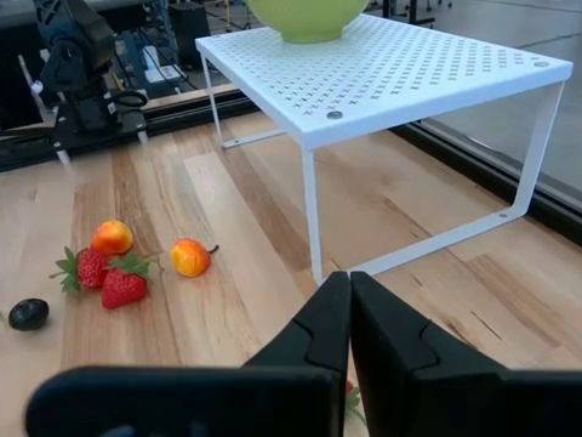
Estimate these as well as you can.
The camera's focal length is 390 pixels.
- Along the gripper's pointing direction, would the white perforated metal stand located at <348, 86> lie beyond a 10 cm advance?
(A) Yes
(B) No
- (A) Yes
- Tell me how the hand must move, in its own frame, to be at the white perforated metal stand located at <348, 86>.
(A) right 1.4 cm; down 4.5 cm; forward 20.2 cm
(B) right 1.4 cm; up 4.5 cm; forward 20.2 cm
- (B) right 1.4 cm; up 4.5 cm; forward 20.2 cm
